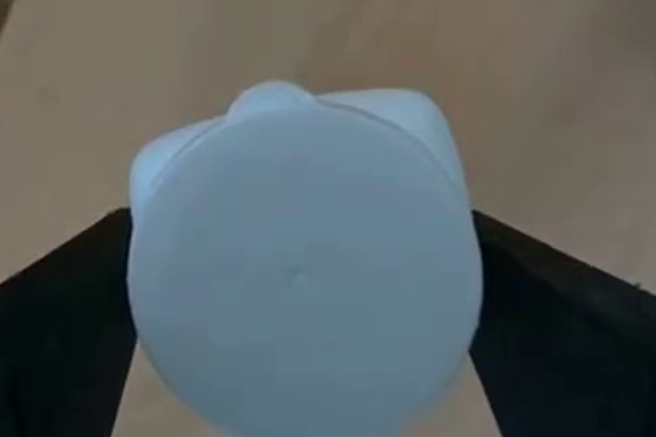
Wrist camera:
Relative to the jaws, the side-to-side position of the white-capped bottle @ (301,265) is 0.004 meters left.
